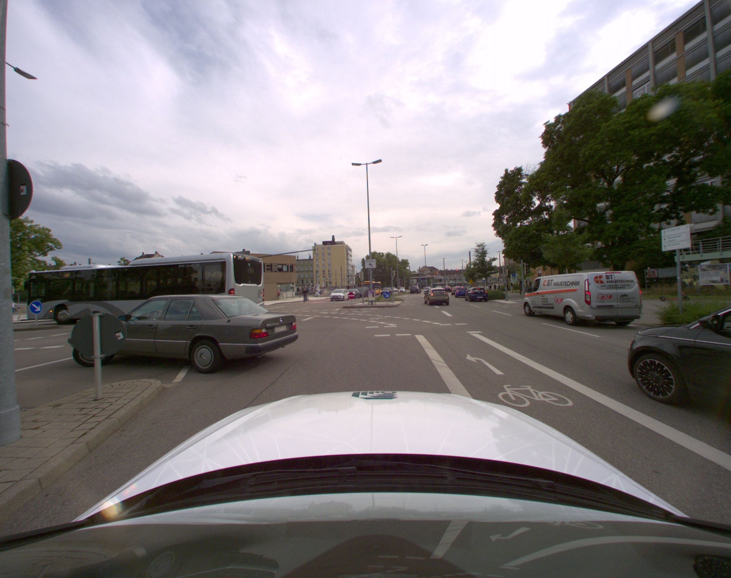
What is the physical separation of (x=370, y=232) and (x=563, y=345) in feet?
60.5

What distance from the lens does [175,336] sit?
5.24m

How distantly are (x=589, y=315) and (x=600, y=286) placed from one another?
1.01 m

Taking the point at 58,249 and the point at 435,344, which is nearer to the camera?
the point at 435,344

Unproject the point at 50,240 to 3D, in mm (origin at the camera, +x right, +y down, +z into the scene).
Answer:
(-66053, -9451, 56384)

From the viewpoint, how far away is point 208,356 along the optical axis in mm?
5039

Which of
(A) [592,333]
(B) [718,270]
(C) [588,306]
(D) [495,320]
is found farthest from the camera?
(B) [718,270]

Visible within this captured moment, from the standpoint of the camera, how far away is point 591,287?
9265 millimetres

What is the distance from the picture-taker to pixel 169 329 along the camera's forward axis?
17.0ft

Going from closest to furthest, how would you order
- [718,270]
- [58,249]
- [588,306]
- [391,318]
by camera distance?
[588,306] → [391,318] → [718,270] → [58,249]

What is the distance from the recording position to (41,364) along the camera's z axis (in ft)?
19.2

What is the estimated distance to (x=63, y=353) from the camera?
273 inches

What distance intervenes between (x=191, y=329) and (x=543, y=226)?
3240cm

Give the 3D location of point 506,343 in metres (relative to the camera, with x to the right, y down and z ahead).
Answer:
(3.54, 1.46, 7.15)

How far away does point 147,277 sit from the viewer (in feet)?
52.4

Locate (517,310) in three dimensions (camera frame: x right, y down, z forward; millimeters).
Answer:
(8770, 1363, 16294)

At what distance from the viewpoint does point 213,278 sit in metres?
13.3

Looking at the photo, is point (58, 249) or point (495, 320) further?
point (58, 249)

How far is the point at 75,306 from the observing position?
14.2 meters

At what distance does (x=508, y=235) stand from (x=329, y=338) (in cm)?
2997

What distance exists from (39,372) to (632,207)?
113 feet

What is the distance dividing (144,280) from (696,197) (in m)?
41.3

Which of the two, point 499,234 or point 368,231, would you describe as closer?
point 368,231
